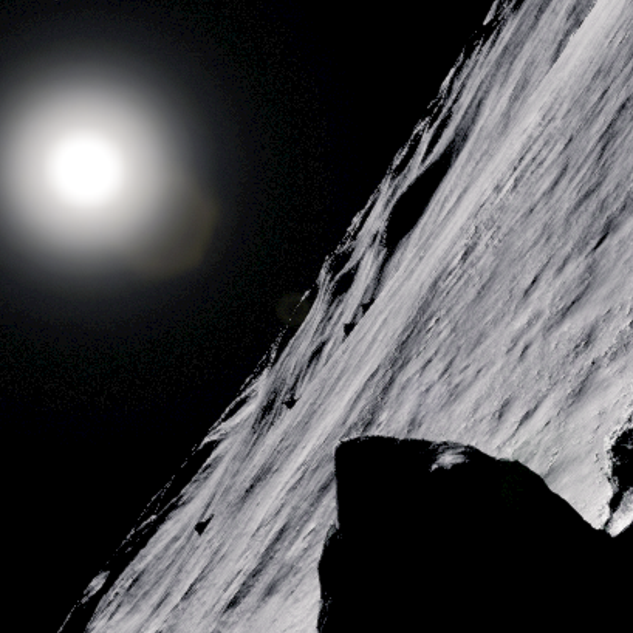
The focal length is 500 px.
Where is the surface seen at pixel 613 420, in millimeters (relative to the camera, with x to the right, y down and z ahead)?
(3609, 1261, 5676)

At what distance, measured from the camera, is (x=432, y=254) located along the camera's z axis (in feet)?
95.4

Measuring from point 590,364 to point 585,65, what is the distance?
1718 cm

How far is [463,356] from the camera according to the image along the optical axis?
1293cm

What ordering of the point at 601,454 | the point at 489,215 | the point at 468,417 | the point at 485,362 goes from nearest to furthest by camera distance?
1. the point at 601,454
2. the point at 468,417
3. the point at 485,362
4. the point at 489,215

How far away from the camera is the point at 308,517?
57.9 ft

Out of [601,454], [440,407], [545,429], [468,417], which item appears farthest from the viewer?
[440,407]

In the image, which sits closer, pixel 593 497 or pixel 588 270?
pixel 593 497

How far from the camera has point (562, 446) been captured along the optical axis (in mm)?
6268

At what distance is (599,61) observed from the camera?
17.4 m

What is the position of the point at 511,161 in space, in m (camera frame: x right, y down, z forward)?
(9.07, -7.06, 22.69)

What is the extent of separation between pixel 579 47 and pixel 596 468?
82.3 ft

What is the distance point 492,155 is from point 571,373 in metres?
27.6

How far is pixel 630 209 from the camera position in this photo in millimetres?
9025

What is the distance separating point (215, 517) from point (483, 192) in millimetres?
43650

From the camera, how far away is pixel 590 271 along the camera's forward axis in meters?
9.01

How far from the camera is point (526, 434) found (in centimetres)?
742

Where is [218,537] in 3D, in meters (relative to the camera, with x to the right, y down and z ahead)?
(-8.13, 18.98, 41.78)

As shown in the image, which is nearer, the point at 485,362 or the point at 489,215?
the point at 485,362

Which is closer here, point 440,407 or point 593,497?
point 593,497

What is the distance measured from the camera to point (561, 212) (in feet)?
40.6

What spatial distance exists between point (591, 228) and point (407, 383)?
8.15 meters

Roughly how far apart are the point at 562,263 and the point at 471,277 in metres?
6.63
